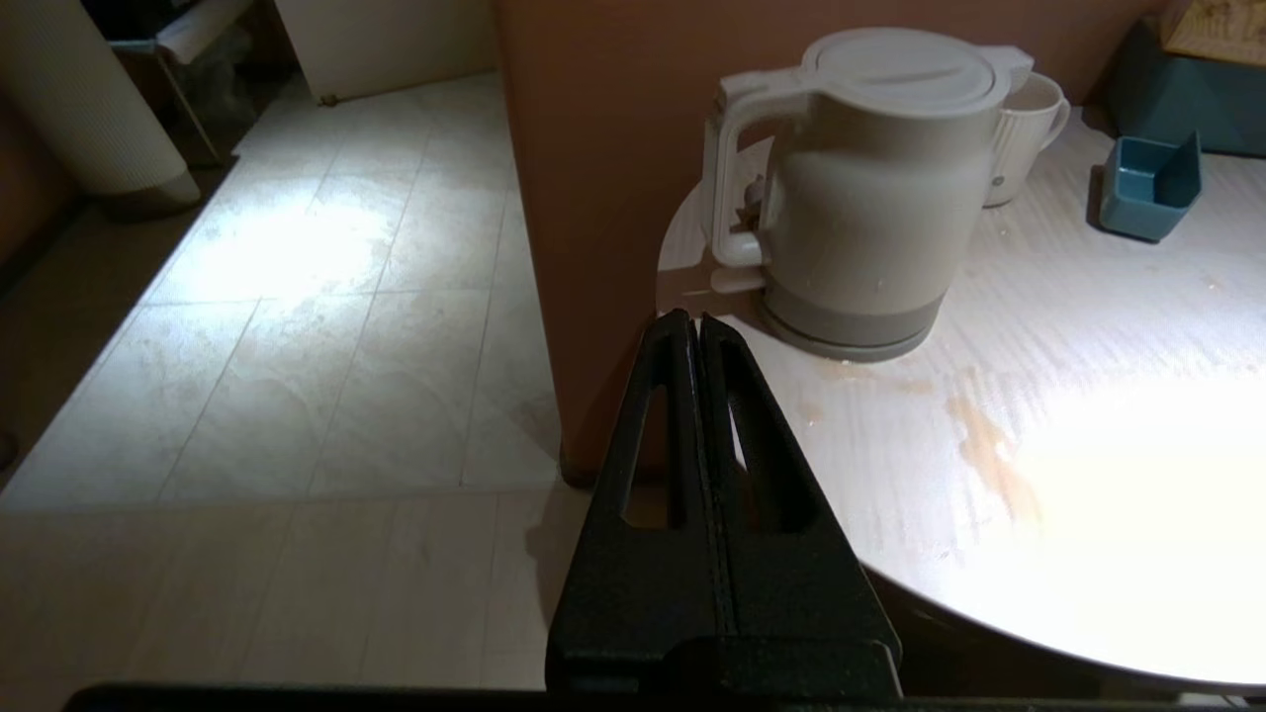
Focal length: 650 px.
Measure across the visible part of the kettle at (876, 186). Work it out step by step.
Actual size ≈ 18.5 cm
Endpoints: (706, 127), (975, 221)
Size in the image = sqrt((975 - 706)^2 + (221 - 127)^2) = 285 px
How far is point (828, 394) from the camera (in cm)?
45.7
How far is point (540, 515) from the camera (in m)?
1.28
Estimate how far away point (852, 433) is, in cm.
43.3
